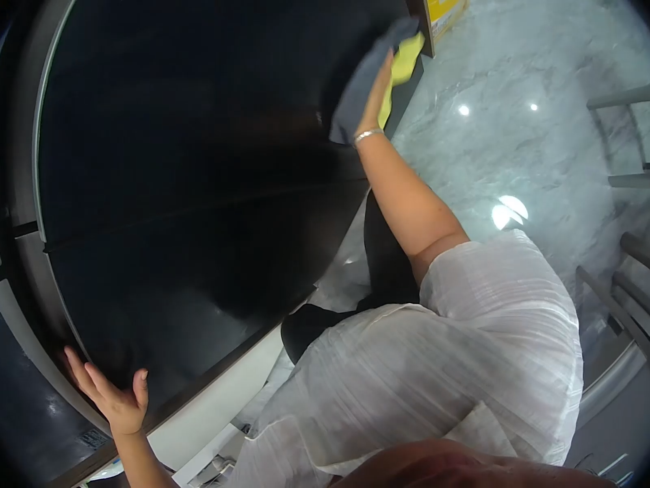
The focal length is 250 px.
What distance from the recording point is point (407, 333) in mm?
209

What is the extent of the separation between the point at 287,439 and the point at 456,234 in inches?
13.37

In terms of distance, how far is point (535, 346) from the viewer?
0.396ft

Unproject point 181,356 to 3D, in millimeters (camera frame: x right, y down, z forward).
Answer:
(-972, 760, 1365)

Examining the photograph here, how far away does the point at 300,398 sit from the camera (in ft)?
0.752

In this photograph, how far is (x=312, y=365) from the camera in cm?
26.8

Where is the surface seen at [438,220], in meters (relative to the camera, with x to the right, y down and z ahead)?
(0.163, -0.034, 0.334)

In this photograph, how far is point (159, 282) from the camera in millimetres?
1172

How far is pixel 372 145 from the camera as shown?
1.195 feet

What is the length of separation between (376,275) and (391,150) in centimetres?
28.0

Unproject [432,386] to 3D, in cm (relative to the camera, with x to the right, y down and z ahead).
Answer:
(8.3, 11.1, 15.8)

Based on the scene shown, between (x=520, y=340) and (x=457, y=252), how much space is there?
0.502 feet

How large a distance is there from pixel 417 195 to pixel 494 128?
551mm

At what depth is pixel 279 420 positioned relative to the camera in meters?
0.215

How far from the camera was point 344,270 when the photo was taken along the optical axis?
3.095 feet

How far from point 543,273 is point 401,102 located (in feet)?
2.205

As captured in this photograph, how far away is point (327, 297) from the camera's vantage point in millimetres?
1013

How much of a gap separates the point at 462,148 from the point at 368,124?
485 mm
